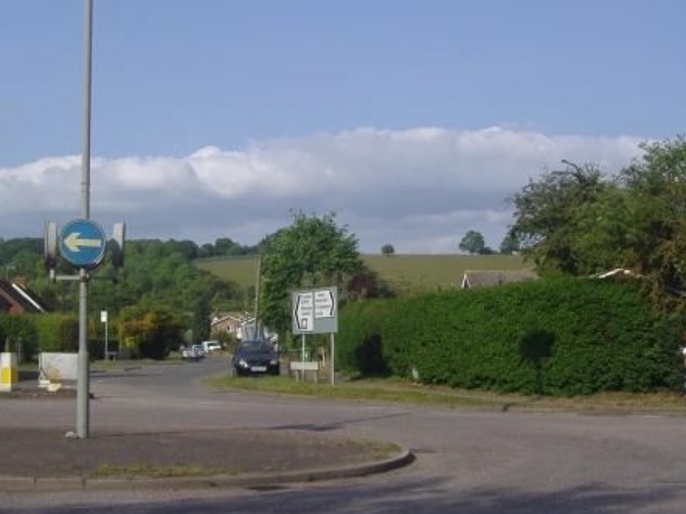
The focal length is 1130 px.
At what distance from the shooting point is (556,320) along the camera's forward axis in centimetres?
2717

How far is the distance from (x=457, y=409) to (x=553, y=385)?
3603mm

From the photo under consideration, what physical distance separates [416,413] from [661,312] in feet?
23.4

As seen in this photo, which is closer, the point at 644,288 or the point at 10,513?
the point at 10,513

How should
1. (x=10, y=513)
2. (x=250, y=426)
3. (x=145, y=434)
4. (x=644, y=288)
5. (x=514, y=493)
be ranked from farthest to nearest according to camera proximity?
(x=644, y=288) → (x=250, y=426) → (x=145, y=434) → (x=514, y=493) → (x=10, y=513)

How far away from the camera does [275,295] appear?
62327 millimetres

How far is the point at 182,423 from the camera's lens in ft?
60.3

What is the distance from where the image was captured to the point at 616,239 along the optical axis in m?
26.9

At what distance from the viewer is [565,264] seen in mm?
47959

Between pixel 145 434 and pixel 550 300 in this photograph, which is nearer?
pixel 145 434

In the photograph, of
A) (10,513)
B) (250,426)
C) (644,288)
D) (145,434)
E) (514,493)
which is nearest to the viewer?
(10,513)

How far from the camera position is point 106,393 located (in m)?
30.4

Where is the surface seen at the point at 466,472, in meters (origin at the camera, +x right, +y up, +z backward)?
(1.40, -2.45, -12.88)

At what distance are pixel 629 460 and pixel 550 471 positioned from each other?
1648 mm

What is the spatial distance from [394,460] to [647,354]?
14.5 metres

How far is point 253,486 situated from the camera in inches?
448

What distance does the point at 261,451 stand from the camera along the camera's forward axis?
13.7 m

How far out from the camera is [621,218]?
2653cm

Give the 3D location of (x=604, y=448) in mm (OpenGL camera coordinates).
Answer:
(3575, -2619, -15649)

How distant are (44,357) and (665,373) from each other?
48.7 feet

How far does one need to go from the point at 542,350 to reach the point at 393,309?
32.1 ft

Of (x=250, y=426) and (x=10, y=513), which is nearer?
(x=10, y=513)

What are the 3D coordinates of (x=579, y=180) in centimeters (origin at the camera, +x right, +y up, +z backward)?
(1075, 345, -5219)
